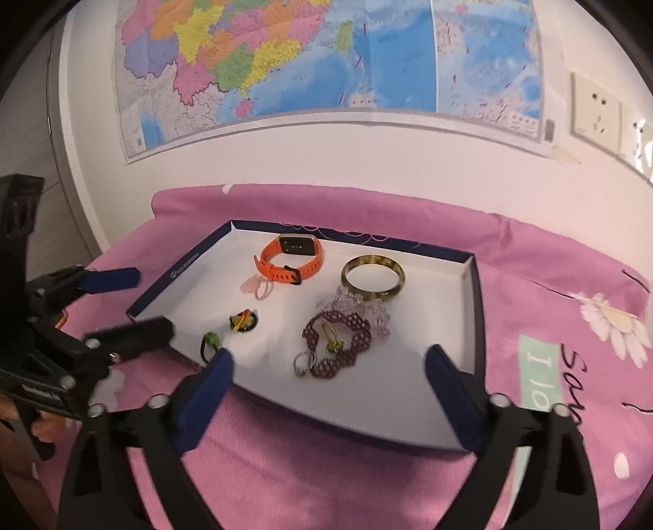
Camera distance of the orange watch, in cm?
27.6 centimetres
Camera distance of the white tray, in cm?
15.3 centimetres
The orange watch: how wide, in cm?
6.9 centimetres
